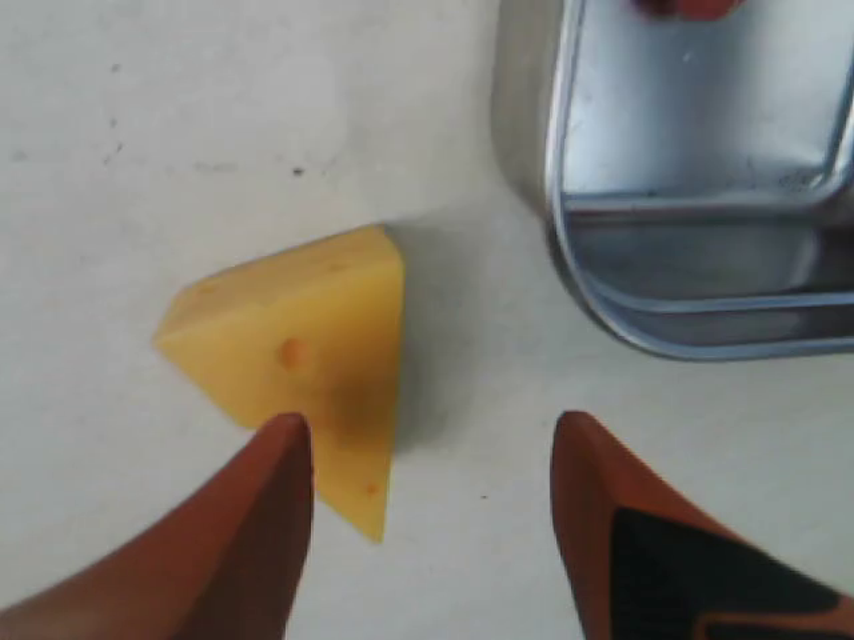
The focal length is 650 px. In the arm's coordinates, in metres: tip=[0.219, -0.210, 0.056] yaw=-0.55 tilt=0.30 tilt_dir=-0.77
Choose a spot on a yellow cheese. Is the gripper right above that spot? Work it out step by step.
Yellow cheese: pixel (300, 352)
Spot straight below the gripper: (399, 392)
Offset right in the picture ≈ -0.020 m
Offset up in the picture ≈ 0.012 m
Picture right, in the arm's axes = (cos(yaw), sin(yaw)) = (cos(-0.55), sin(-0.55)) = (0.853, -0.523)
Picture up, in the arm's axes = (-sin(yaw), cos(yaw)) = (0.523, 0.853)
Move = offset right · picture right + offset up · picture up = -0.020 · (0.853, -0.523) + 0.012 · (0.523, 0.853) = (-0.011, 0.021) m
New position = tip + move = (0.219, -0.210) + (-0.011, 0.021) = (0.208, -0.189) m
Distance to move = √((-0.011)² + 0.021²) = 0.024 m
Lined up (within 0.02 m)? 0.024 ≥ 0.02, so no
